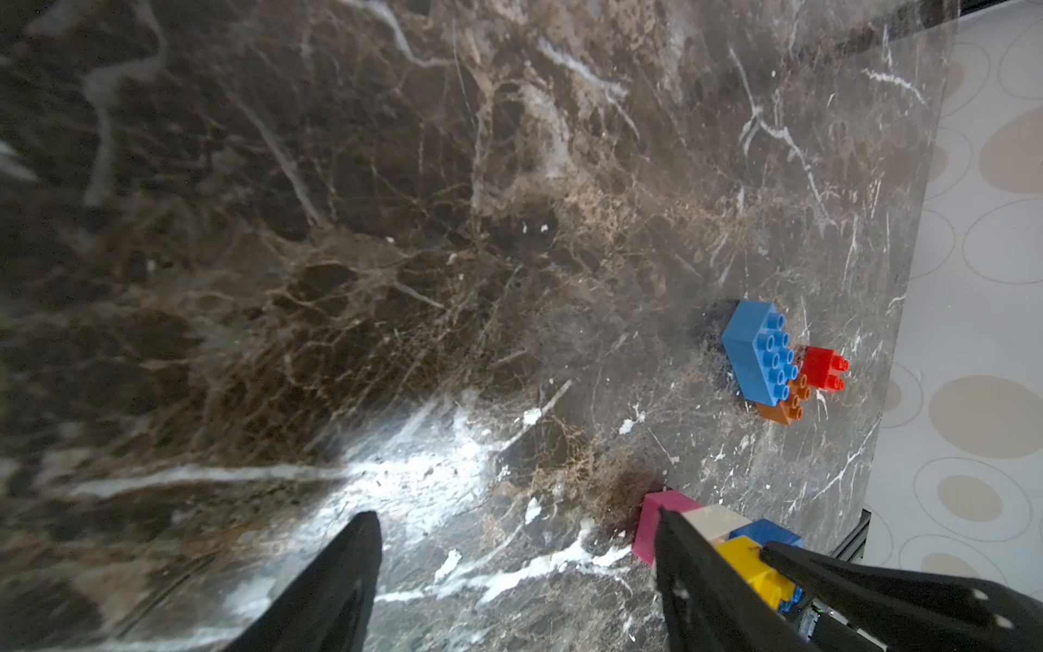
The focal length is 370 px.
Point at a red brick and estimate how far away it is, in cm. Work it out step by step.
Position in the image: (823, 367)
Opposite edges: (819, 389), (829, 349)
Apparent size = √((829 - 819)² + (389 - 349)²) = 41 px
Actual size ≈ 3.3 cm
Depth = focal length × actual size / apparent size = 370 × 3.3 / 41 = 29.8 cm
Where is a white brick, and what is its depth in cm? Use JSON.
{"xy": [716, 515], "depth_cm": 19.3}
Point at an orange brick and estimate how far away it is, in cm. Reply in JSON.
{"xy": [785, 406], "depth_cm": 25.8}
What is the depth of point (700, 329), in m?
0.21
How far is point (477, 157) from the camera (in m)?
0.12
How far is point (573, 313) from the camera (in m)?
0.15
